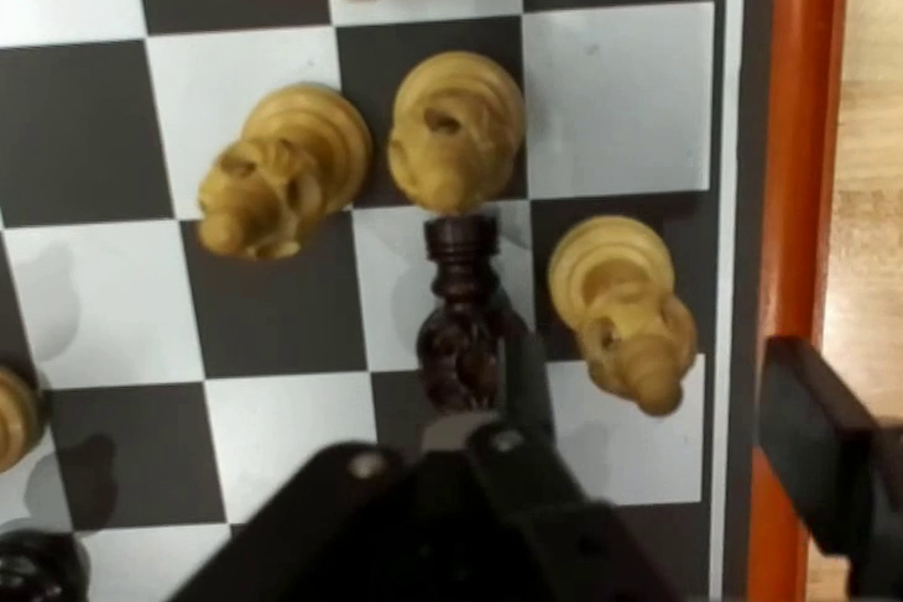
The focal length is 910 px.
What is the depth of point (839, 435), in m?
0.13
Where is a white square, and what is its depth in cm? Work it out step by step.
Location: (619, 62)
Edge pixels: (617, 8), (625, 193)
Apparent size = √((625 − 617)² + (193 − 8)²) = 185 px
Real size ≈ 4.0 cm
Depth = focal length × real size / apparent size = 910 × 4.0 / 185 = 19.7 cm
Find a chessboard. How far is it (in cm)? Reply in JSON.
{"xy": [3, 25], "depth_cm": 19.3}
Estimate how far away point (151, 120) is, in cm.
20.0
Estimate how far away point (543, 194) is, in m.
0.20
